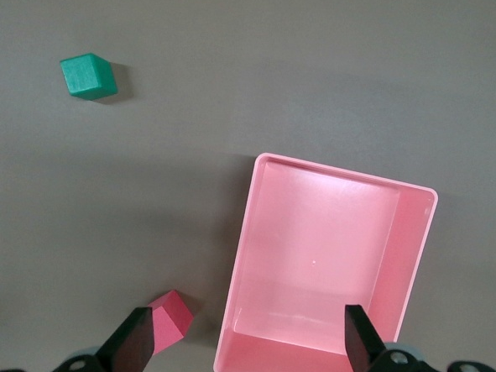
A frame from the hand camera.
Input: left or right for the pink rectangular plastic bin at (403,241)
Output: right
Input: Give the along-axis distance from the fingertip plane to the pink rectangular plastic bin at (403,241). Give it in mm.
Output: approx. 304 mm
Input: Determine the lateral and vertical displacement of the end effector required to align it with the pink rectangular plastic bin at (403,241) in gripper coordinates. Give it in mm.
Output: right 208 mm and down 47 mm
